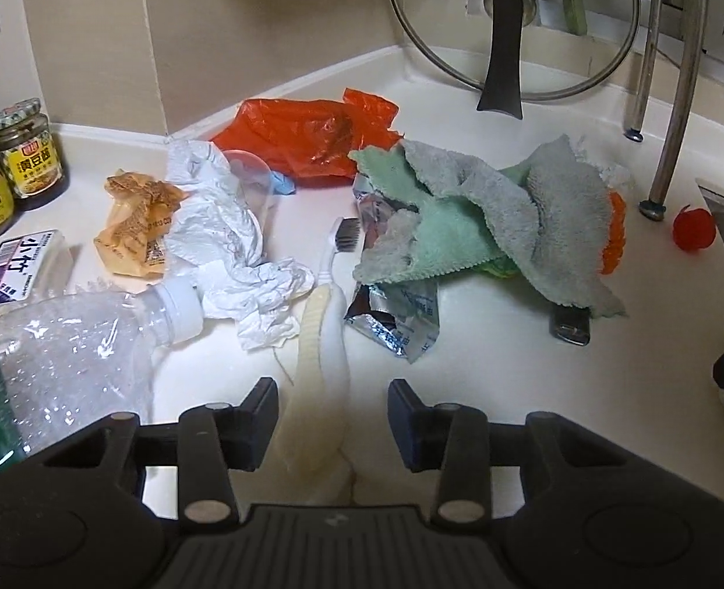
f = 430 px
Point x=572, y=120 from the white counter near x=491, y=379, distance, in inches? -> About 18.7 inches.
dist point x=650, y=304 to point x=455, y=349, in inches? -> About 5.9 inches.
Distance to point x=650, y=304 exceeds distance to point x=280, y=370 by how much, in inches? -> About 1.4 inches.
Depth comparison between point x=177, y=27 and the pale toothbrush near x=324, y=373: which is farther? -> Point x=177, y=27.
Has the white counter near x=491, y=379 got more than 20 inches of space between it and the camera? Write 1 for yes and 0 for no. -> 0
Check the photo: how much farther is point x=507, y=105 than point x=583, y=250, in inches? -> About 10.6 inches.
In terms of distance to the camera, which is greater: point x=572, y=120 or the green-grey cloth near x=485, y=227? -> Point x=572, y=120.
